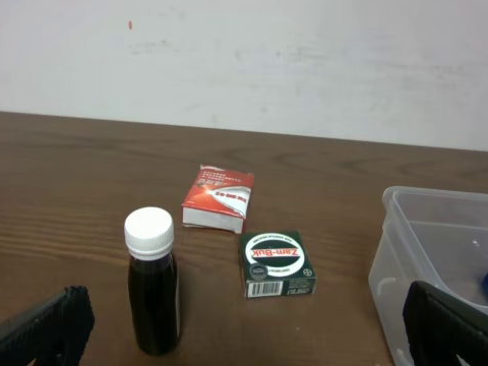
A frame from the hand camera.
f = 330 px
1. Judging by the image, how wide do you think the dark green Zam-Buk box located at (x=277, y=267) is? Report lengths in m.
0.063m
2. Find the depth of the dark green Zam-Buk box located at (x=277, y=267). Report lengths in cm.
29.5cm
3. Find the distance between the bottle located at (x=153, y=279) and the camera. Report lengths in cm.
20.8cm
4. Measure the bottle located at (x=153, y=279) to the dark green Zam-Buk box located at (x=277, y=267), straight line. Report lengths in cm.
12.5cm
